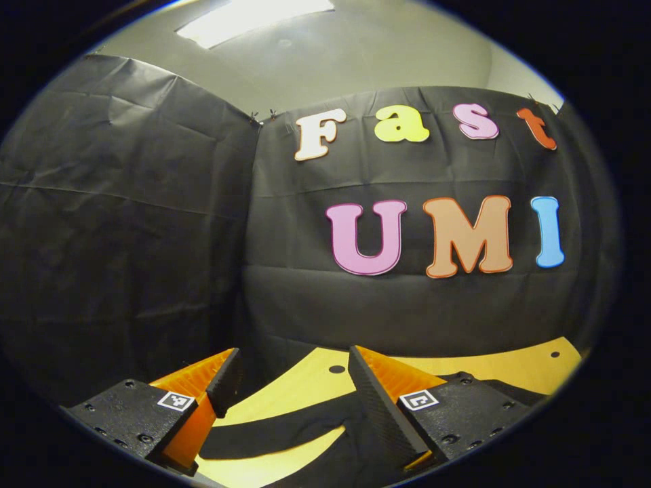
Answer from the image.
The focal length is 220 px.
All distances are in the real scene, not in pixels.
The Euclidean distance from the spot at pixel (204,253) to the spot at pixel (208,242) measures 5 centimetres.
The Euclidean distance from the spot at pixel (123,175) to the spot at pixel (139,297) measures 42 centimetres.
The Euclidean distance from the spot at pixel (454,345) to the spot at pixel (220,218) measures 107 centimetres.
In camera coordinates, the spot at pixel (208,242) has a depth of 74 centimetres.
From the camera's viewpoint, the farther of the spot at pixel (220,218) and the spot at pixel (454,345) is the spot at pixel (220,218).
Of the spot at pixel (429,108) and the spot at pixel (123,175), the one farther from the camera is the spot at pixel (429,108).
